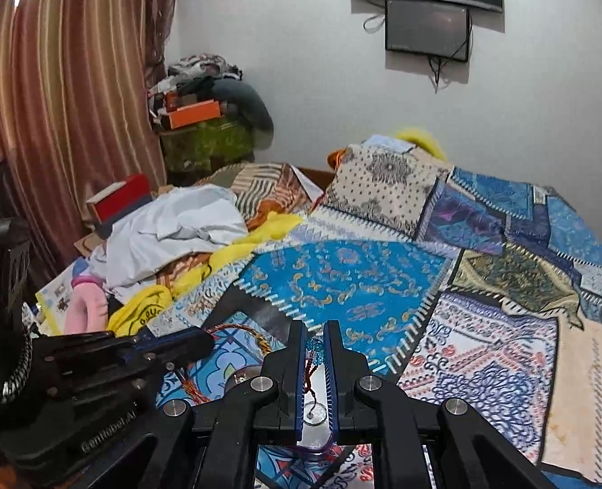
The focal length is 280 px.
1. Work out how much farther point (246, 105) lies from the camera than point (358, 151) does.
80.1cm
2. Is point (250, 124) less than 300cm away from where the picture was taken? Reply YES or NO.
YES
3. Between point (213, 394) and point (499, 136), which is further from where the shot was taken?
point (499, 136)
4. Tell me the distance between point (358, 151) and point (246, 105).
108.0cm
